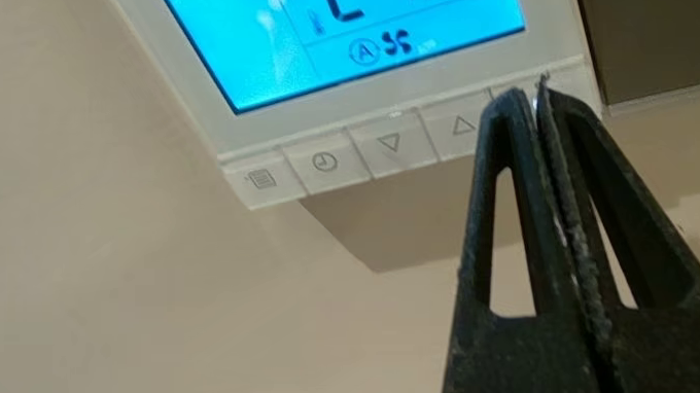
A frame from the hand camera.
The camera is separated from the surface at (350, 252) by 18 cm.
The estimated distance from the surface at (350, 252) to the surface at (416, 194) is 3 cm.
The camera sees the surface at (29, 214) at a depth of 19 cm.
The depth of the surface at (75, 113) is 16 cm.
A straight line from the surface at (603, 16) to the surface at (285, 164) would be 7 cm long.
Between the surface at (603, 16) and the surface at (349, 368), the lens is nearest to the surface at (603, 16).
